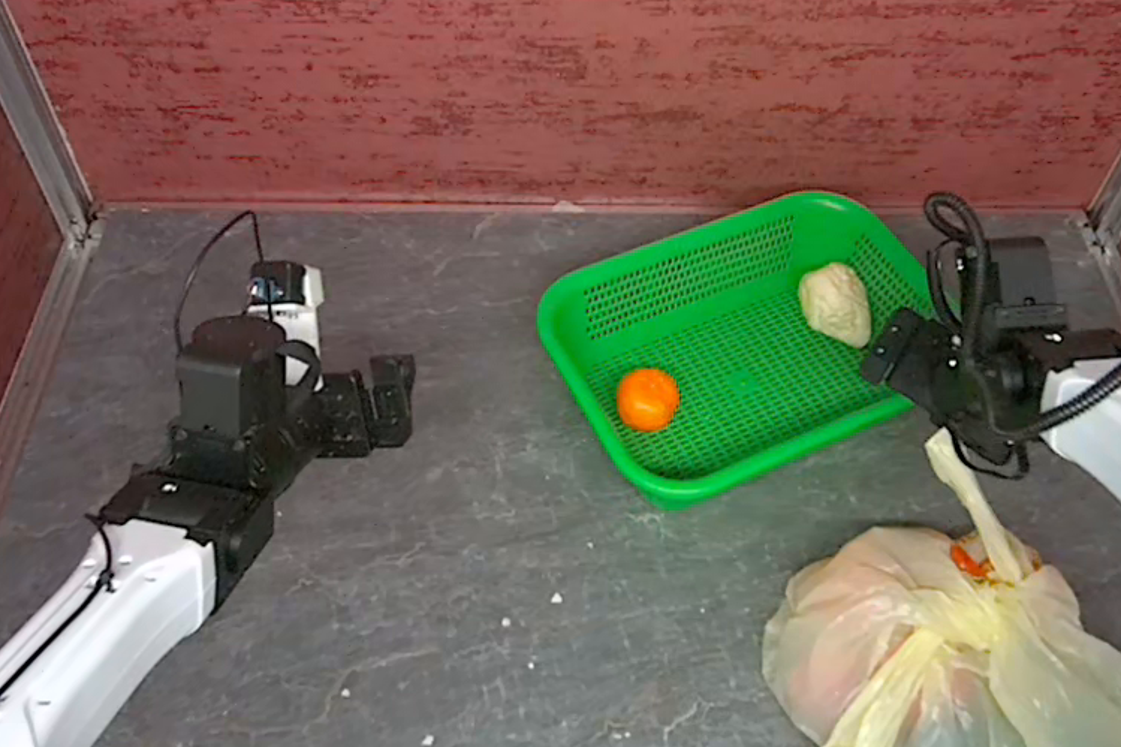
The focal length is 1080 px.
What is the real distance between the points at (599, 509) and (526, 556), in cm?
8.1
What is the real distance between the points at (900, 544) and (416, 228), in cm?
62.5
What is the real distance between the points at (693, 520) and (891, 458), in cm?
20.8
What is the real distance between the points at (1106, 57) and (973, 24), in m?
0.161
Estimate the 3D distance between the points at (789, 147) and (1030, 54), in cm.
25.9
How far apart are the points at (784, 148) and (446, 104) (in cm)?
37.6
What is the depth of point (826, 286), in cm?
109.1
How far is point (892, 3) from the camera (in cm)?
106.3
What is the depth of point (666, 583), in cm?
95.6
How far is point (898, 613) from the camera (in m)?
0.814
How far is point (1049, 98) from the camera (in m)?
1.157
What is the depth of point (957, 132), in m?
1.192
